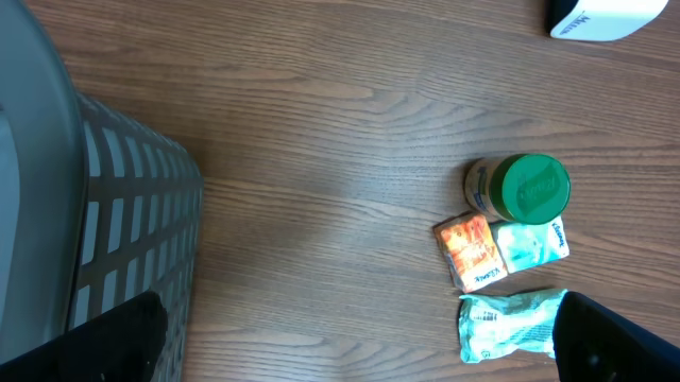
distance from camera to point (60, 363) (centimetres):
6.2
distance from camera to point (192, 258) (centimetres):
35.0
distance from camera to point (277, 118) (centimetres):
37.5
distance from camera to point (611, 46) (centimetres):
39.2
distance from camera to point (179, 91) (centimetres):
36.8
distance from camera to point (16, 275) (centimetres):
9.9
